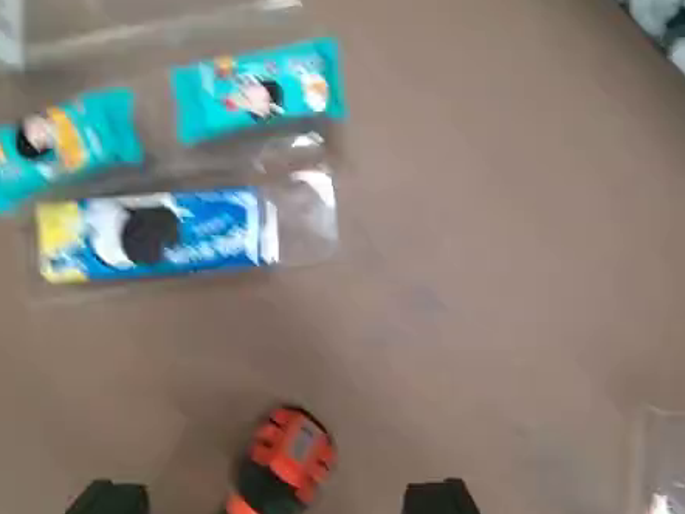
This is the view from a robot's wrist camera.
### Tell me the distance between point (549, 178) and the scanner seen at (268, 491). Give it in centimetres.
About 36.8 cm

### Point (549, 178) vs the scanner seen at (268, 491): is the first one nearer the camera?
No

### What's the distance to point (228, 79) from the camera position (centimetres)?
About 43.0 cm

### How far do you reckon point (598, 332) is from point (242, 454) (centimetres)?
About 35.3 cm

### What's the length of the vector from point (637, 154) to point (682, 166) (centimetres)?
About 4.2 cm

